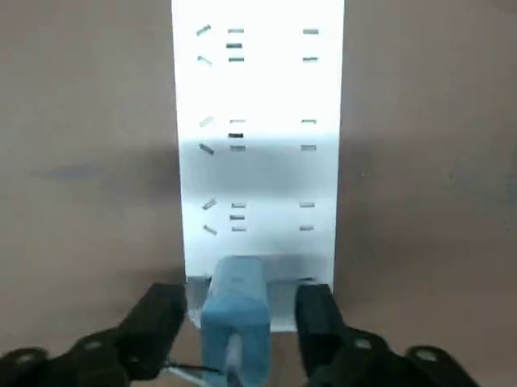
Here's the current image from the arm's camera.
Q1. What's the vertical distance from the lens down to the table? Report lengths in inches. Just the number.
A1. 6.9

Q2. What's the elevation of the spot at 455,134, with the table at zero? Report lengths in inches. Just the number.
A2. 0.0

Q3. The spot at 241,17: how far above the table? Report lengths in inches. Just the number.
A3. 0.7

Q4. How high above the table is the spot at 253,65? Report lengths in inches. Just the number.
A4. 0.7

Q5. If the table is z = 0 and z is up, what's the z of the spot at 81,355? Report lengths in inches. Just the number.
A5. 3.8

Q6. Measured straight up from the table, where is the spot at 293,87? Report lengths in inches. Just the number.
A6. 0.7

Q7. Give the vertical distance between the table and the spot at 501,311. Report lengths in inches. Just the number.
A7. 0.0

